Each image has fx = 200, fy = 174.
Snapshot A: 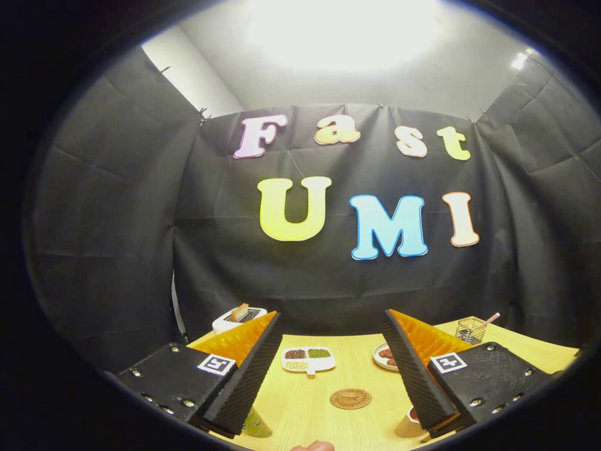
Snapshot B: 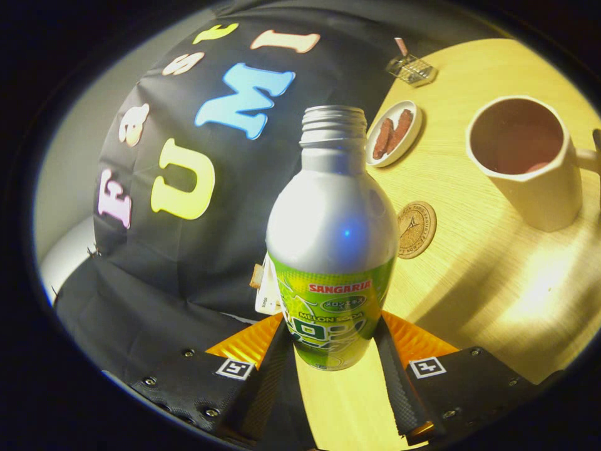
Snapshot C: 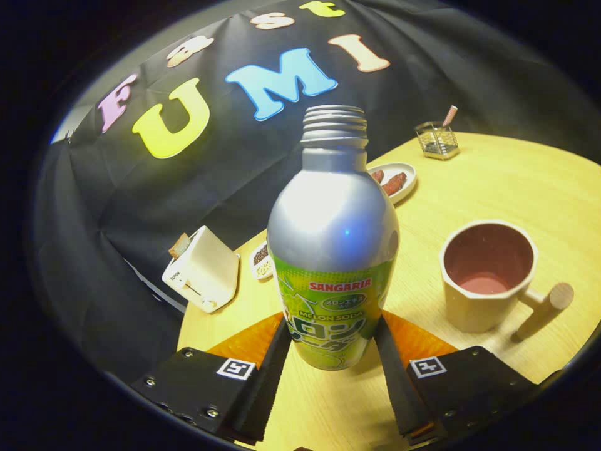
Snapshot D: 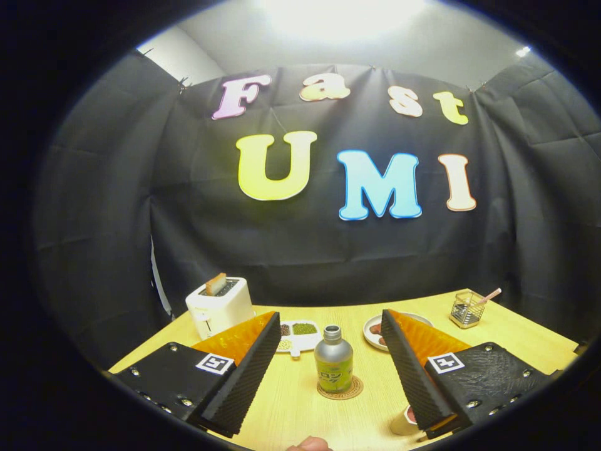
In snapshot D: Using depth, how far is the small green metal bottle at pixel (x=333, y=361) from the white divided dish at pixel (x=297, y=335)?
Best guess: 0.298 m.

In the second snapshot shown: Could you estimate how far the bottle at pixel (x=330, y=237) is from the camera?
Close to 0.072 m.

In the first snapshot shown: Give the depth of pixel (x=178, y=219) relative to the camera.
Its depth is about 0.918 m.

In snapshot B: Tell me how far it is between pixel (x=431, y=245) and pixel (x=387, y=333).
It's about 0.202 m.

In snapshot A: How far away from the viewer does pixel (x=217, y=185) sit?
Maybe 0.930 m.

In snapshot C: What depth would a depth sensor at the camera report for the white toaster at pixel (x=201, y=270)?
I'd estimate 0.388 m.

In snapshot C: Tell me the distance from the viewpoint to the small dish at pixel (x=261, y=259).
Estimated at 0.499 m.

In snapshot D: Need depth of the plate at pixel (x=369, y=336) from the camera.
Close to 0.434 m.

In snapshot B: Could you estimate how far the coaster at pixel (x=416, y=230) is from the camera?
0.285 m.

